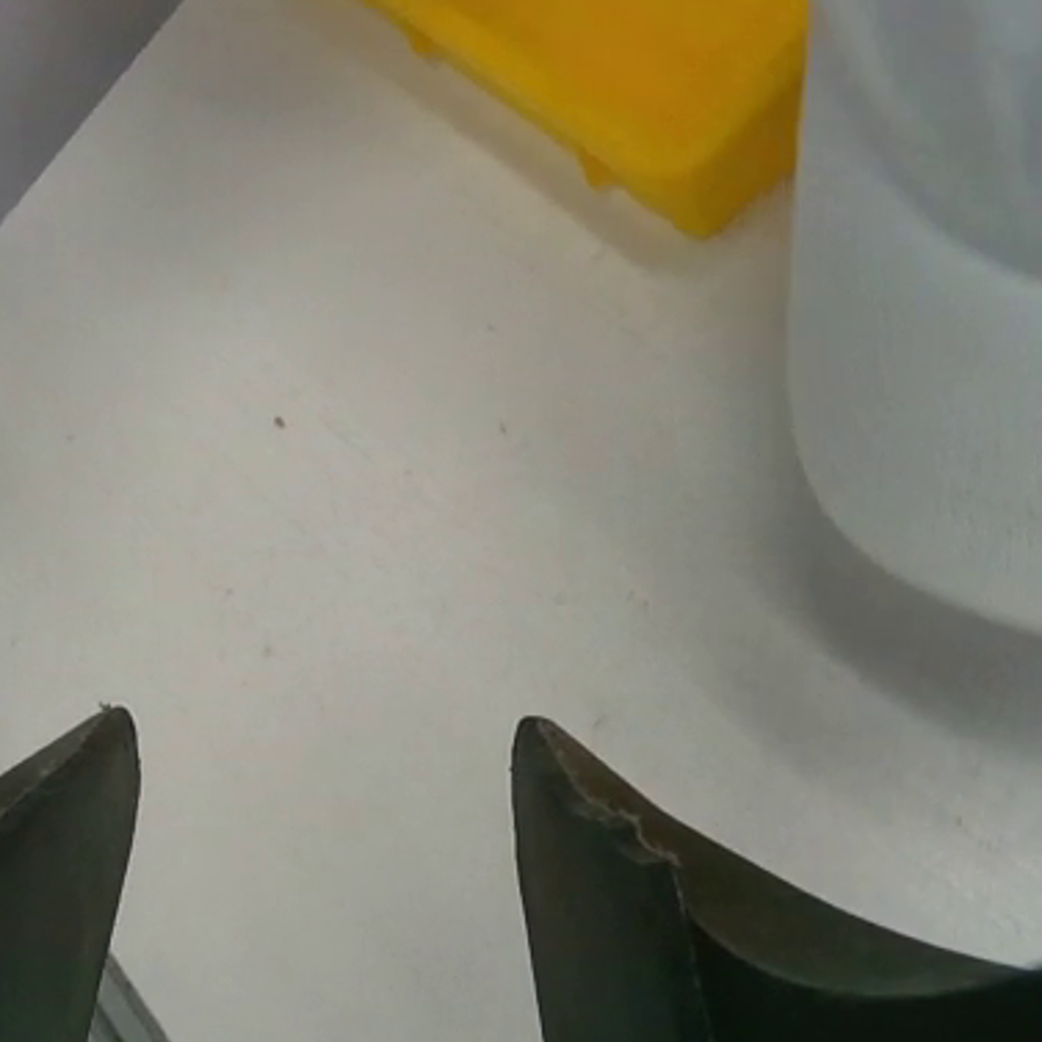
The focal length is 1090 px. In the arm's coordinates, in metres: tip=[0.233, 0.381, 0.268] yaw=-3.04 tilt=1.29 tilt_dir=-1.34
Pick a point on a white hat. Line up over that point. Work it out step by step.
White hat: pixel (1018, 302)
Going straight down, the gripper lands at: (658, 920)
Offset right in the picture ≈ 0.112 m
Offset up in the picture ≈ 0.106 m
Picture right, in the arm's axes = (cos(yaw), sin(yaw)) = (cos(-3.04), sin(-3.04)) = (-0.995, -0.101)
Picture up, in the arm's axes = (-sin(yaw), cos(yaw)) = (0.101, -0.995)
Move = offset right × picture right + offset up × picture up = 0.112 × (-0.995, -0.101) + 0.106 × (0.101, -0.995) = (-0.101, -0.117) m
Goal = tip + move = (0.233, 0.381) + (-0.101, -0.117) = (0.132, 0.264) m
Length of the move = √((-0.101)² + (-0.117)²) = 0.155 m
Lined up to begin with (within 0.02 m)? 0.155 ≥ 0.02, so no
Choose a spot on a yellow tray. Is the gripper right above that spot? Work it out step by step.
Yellow tray: pixel (656, 53)
Going straight down, the gripper lands at: (658, 920)
Offset right in the picture ≈ 0.036 m
Offset up in the picture ≈ 0.344 m
Picture right, in the arm's axes = (cos(yaw), sin(yaw)) = (cos(-3.04), sin(-3.04)) = (-0.995, -0.101)
Picture up, in the arm's axes = (-sin(yaw), cos(yaw)) = (0.101, -0.995)
Move = offset right × picture right + offset up × picture up = 0.036 × (-0.995, -0.101) + 0.344 × (0.101, -0.995) = (-0.001, -0.346) m
Goal = tip + move = (0.233, 0.381) + (-0.001, -0.346) = (0.232, 0.035) m
Length of the move = √((-0.001)² + (-0.346)²) = 0.346 m
Lined up (within 0.02 m)? 0.346 ≥ 0.02, so no
